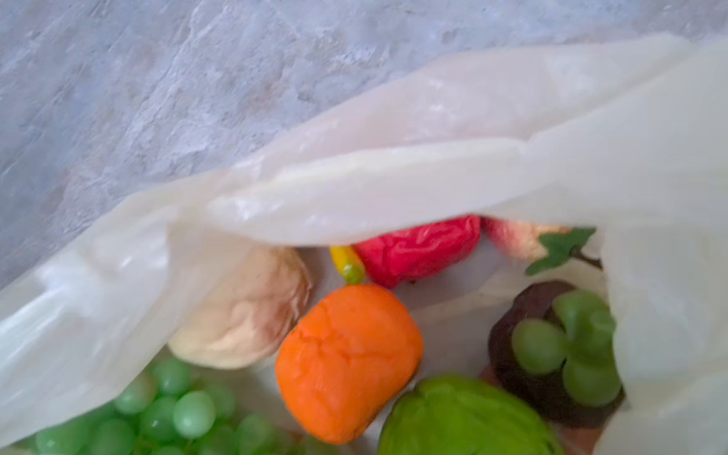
**Question:** please estimate depth for the surface at (424, 234)
I need it in m. No need to be exact. Return JSON.
**Answer:** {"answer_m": 0.21}

**Question:** For this image, determine the depth of the surface at (172, 176). I need it in m. No need to be exact. Return JSON.
**Answer:** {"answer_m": 0.31}

**Question:** How far into the scene is the surface at (381, 378), counting from the camera? I need it in m. No need to be exact. Return JSON.
**Answer:** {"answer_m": 0.18}

**Question:** Tell me the distance from the viewpoint to the surface at (310, 47). I need it in m. No need to be exact. Return JSON.
**Answer:** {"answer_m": 0.34}

**Question:** Could you tell me how far apart the surface at (424, 234) and the surface at (174, 108) really are? I need it in m. No need to be exact. Return JSON.
**Answer:** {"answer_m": 0.24}

**Question:** How far apart are the surface at (381, 378) and the surface at (164, 72) in real space, point to point? I need it in m. No need to be exact. Return JSON.
**Answer:** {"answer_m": 0.31}

